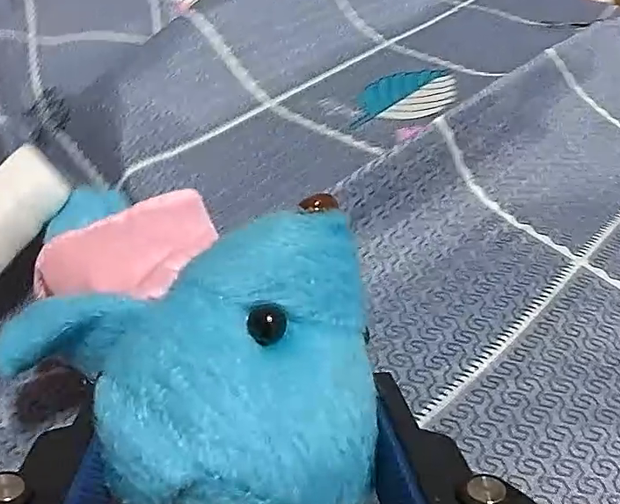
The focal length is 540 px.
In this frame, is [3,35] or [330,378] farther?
[3,35]

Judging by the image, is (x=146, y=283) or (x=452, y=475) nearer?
(x=452, y=475)

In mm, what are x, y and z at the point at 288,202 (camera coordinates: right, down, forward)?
(-8, -20, 220)

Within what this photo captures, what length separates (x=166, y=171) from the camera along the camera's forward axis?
0.234 meters

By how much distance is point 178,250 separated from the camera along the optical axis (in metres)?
0.144

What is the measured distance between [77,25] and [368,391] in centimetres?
37.8

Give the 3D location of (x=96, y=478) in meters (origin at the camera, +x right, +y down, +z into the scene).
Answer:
(-0.036, 0.039, 0.082)

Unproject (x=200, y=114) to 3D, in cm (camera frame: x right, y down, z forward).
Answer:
(-5.4, -6.9, 26.0)

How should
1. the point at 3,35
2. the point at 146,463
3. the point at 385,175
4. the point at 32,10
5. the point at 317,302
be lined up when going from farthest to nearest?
the point at 32,10 → the point at 3,35 → the point at 385,175 → the point at 317,302 → the point at 146,463

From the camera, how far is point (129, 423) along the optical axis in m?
0.082

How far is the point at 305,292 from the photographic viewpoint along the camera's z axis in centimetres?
9.8

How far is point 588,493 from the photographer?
0.393ft

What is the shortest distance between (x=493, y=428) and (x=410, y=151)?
10.7 cm

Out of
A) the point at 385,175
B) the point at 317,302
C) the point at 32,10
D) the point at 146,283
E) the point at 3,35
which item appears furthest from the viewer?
the point at 32,10

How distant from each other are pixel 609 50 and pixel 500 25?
0.292ft

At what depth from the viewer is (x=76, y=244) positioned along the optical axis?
5.63 inches

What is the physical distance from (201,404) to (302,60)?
255mm

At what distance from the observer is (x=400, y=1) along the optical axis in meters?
0.355

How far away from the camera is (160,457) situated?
3.06 inches

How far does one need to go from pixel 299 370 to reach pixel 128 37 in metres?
0.359

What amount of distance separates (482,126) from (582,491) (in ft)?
0.484

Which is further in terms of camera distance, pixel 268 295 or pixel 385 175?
pixel 385 175

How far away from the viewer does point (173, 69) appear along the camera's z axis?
26.9 cm
